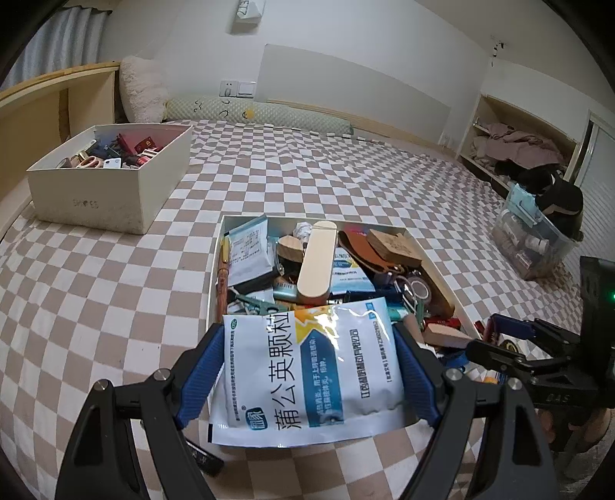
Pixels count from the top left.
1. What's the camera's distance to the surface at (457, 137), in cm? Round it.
122 cm, roughly.
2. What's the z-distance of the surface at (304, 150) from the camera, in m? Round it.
Its depth is about 0.71 m.
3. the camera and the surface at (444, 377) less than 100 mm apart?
Yes
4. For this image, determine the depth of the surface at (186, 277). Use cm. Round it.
Roughly 28 cm.
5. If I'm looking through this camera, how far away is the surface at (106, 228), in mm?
About 285 mm.
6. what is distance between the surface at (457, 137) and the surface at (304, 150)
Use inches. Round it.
They're about 50 in apart.
